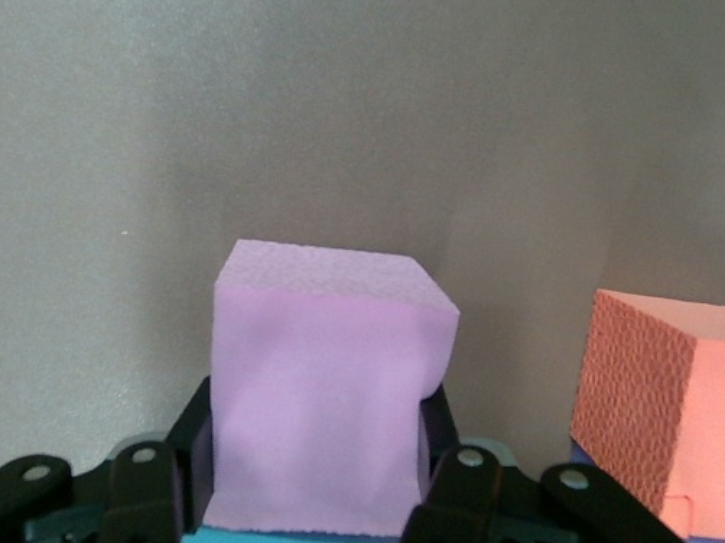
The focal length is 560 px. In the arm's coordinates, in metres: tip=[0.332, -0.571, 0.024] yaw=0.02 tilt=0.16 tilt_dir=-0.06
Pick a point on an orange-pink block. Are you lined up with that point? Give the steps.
Orange-pink block: at (699, 416)
Going straight down, the gripper lands at: (321, 424)
Offset right in the image ≈ 0.106 m
Offset up in the image ≈ 0.002 m
Image right, in the arm's axes = (cos(yaw), sin(yaw)) = (cos(0.02), sin(0.02)) = (1.000, 0.020)
Image up, in the arm's axes = (-sin(yaw), cos(yaw)) = (-0.020, 1.000)
Move = offset right × image right + offset up × image up = 0.106 × (1.000, 0.020) + 0.002 × (-0.020, 1.000) = (0.106, 0.004) m
Target = tip + move = (0.332, -0.571) + (0.106, 0.004) = (0.438, -0.567) m
Length of the move = √(0.106² + 0.004²) = 0.106 m
Lined up (within 0.02 m)? 0.106 ≥ 0.02, so no
